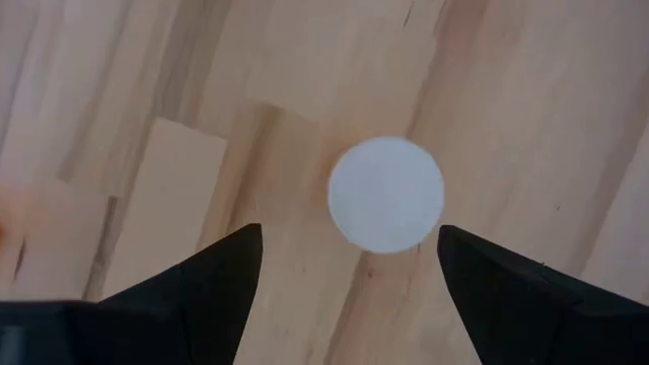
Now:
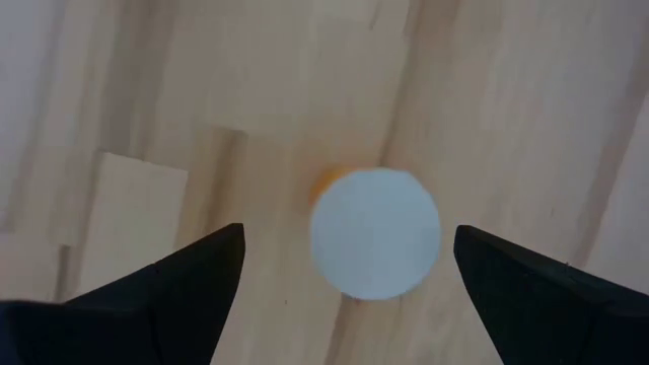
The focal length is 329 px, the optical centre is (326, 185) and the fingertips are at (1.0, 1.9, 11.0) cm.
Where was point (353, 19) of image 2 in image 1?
[389, 19]
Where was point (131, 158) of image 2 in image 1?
[179, 124]
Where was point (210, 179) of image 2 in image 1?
[247, 148]
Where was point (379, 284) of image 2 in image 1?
[391, 239]
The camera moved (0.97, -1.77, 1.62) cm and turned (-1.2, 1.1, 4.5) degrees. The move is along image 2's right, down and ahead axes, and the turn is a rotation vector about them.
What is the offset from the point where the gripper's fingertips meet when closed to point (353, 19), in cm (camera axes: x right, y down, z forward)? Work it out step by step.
In image 1: (389, 19)
Lens distortion: small, but the point shifts too little to triangulate reliably
Depth ~ 16.3 cm
Right of the camera = (x - centre x) * depth / focal length = (353 - 326) * 16.3 / 329 = 1.3 cm
Down from the camera = (y - centre y) * depth / focal length = (19 - 185) * 16.3 / 329 = -8.2 cm
Offset = (right, down, depth) - fingertips = (1.3, -8.2, 16.3) - (1.0, 1.9, 11.0) = (0.3, -10.1, 5.3) cm
Would closing now pinch that exact spot? no
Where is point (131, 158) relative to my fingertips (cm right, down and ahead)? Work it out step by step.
In image 1: (179, 124)
Lens distortion: small
Without the rotation = (179, 124) rotated by (1.2, -1.1, -4.5) degrees = (166, 128)
Disparity in x = 166 - 131 = 35 px
Pixels from centre = 166 - 326 = -160 px
Depth = (focal length * move right - pixels from centre * move ahead) / disparity = (329 * 0.97 - (-160) * 1.62) / 35 = (319.13 - (-259.2)) / 35 = 578.33 / 35 = 16.5 cm
Right of the camera = (x - centre x) * depth / focal length = (131 - 326) * 16.5 / 329 = -9.8 cm
Down from the camera = (y - centre y) * depth / focal length = (158 - 185) * 16.5 / 329 = -1.4 cm
Offset = (right, down, depth) - fingertips = (-9.8, -1.4, 16.5) - (1.0, 1.9, 11.0) = (-10.8, -3.3, 5.5) cm
Would closing now pinch that exact spot? no
